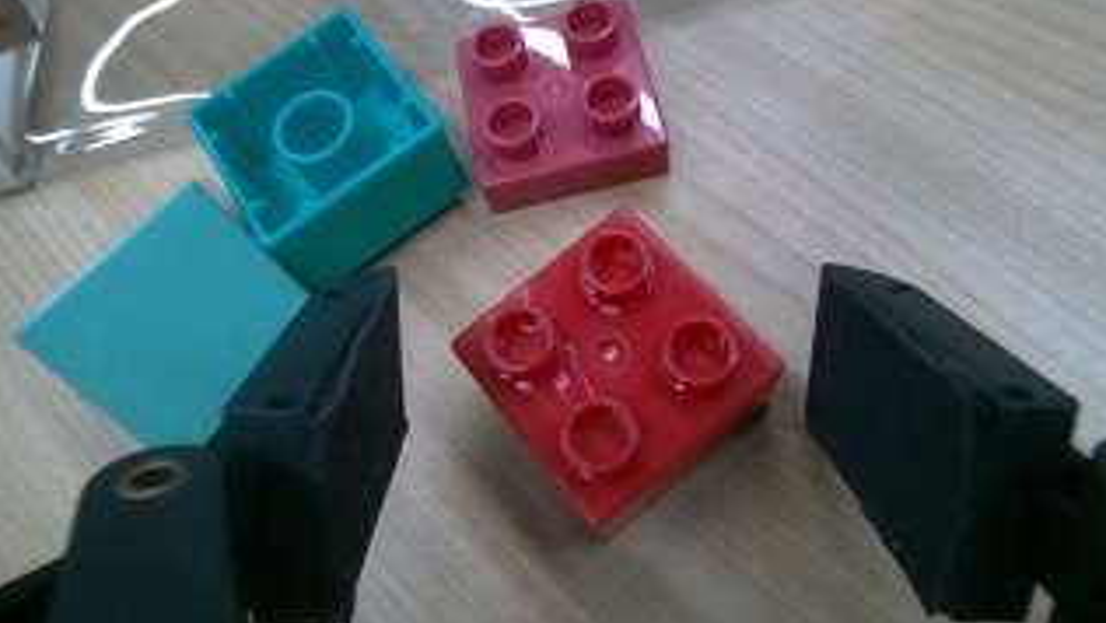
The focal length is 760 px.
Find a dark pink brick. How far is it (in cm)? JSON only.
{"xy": [561, 99], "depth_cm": 12.6}
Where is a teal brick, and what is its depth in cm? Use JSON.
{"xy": [327, 145], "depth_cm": 12.5}
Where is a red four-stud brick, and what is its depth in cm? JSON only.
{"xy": [617, 372], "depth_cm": 9.8}
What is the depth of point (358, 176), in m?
0.111
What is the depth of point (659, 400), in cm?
9.6
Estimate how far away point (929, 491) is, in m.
0.069
